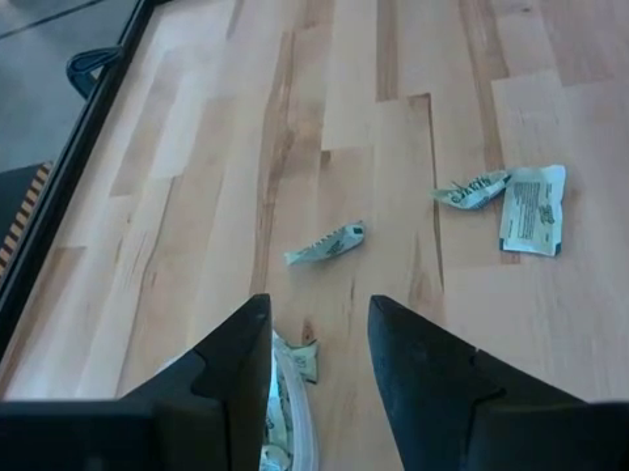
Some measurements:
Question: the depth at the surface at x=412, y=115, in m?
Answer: 0.335 m.

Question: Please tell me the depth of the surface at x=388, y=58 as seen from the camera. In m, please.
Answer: About 0.377 m from the camera.

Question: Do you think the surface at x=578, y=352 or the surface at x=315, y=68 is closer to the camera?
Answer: Going with the surface at x=578, y=352.

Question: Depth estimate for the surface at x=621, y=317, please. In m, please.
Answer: The surface at x=621, y=317 sits about 0.225 m away.

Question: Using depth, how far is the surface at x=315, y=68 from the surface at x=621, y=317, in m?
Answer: About 0.308 m, straight-line.

